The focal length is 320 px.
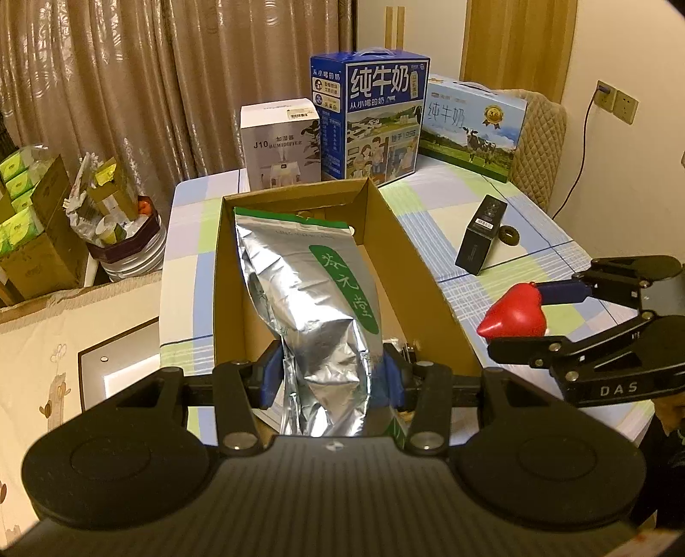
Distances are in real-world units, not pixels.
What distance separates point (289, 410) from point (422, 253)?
43.9 centimetres

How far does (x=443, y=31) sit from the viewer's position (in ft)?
2.268

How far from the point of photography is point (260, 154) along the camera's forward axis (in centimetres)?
51.1

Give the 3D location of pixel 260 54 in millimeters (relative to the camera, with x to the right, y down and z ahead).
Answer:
(-343, -1005, 1208)

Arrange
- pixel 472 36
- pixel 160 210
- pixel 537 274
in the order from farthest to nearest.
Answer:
pixel 160 210
pixel 472 36
pixel 537 274

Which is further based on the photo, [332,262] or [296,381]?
[332,262]

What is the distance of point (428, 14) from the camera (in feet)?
2.335

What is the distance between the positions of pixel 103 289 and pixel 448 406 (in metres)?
1.059

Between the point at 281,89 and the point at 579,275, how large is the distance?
1.498m

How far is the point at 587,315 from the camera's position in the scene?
416 mm

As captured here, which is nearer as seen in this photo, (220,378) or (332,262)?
(220,378)

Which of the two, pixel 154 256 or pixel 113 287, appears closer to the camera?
pixel 113 287

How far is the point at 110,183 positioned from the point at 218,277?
84.4cm

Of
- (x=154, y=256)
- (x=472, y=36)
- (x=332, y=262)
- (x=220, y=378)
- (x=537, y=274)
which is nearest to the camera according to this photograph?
(x=220, y=378)

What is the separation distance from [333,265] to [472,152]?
705 mm

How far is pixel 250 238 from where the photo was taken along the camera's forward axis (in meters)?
0.158

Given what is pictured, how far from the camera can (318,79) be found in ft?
1.596

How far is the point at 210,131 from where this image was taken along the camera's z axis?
1.367m

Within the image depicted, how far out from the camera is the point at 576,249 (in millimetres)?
536

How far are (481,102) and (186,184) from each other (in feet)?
2.369

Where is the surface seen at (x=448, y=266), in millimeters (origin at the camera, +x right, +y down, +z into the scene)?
(188, -7, 505)

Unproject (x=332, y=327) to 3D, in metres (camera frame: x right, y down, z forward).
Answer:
(-0.001, 0.024, 0.133)

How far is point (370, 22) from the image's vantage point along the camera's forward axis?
1.045 m
